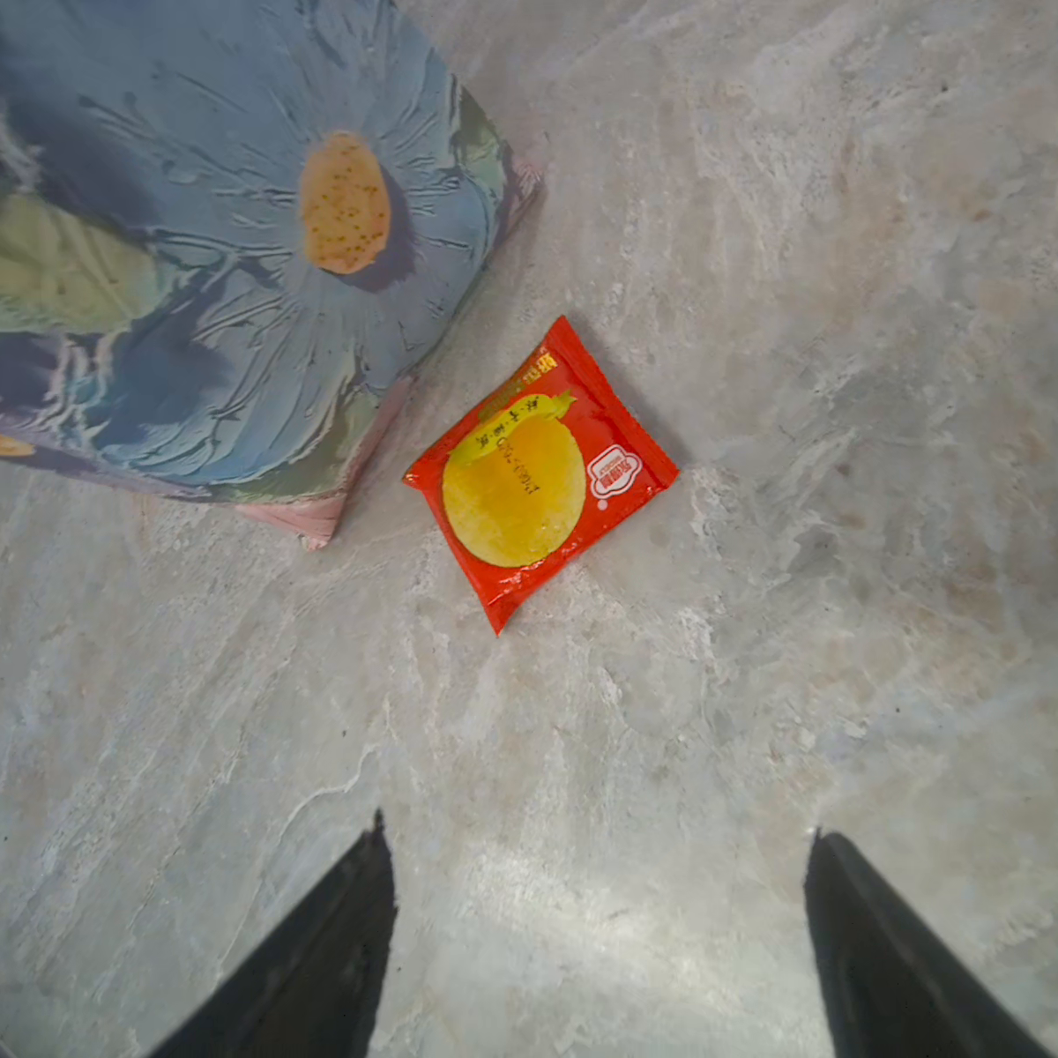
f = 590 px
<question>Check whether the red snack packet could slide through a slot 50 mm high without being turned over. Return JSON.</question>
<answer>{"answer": true}</answer>
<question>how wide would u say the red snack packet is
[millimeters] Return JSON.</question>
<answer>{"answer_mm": 89}</answer>
